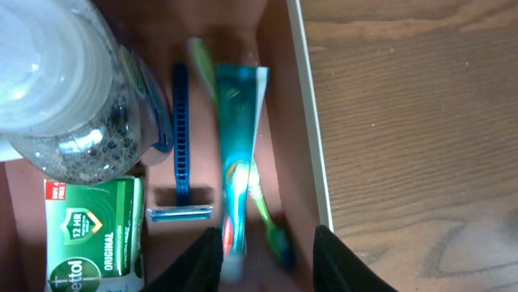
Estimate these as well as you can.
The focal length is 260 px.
How much do I need to move up or down, in my own frame, to center the gripper on the bottle at (85, 117)? A rough figure will do.
Around 4 centimetres up, I think.
How far would my fingertips travel in a straight line to get to the green Dettol soap bar at (94, 212)? A rough figure will do.
I estimate 12 centimetres.
Do you need to move left to be aligned with the bottle at (85, 117)?
yes
